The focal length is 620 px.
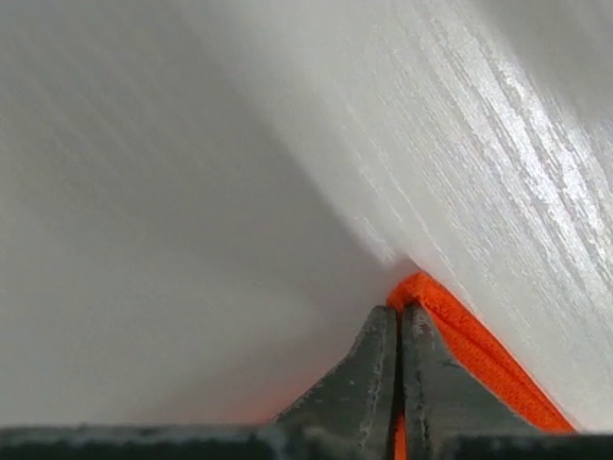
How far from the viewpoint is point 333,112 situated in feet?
0.45

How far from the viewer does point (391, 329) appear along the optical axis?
0.409 ft

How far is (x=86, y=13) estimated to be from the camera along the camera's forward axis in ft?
0.44

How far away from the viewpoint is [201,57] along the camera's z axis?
0.14 m

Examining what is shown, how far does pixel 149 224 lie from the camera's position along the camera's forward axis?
0.484 ft

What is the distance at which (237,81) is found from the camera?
0.451 feet

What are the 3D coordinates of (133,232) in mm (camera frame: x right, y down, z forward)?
(-38, 1, 148)

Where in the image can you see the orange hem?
[479, 356]

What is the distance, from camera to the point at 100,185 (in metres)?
0.14

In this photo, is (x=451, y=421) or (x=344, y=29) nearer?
(x=451, y=421)

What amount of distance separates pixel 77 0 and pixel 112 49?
0.01m

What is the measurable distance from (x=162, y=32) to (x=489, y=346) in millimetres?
105

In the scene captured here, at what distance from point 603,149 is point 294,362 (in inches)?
3.59

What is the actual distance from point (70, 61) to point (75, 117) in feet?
0.04

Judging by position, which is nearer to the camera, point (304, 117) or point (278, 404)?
point (304, 117)

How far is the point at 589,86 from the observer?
134mm

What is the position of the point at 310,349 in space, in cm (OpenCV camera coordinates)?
(0.1, 3.0, 15.6)

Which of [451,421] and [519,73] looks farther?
[519,73]
